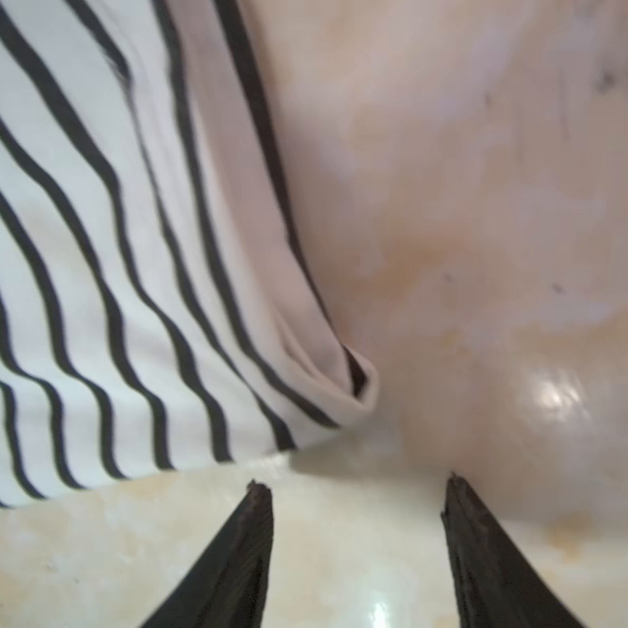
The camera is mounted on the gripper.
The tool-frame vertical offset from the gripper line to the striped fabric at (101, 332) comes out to 3.2 cm up.
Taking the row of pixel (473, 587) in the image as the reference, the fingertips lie above it.
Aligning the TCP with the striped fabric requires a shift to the left.
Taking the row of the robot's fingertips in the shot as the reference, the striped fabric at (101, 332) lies above it.
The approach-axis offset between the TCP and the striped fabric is 2.9 cm.
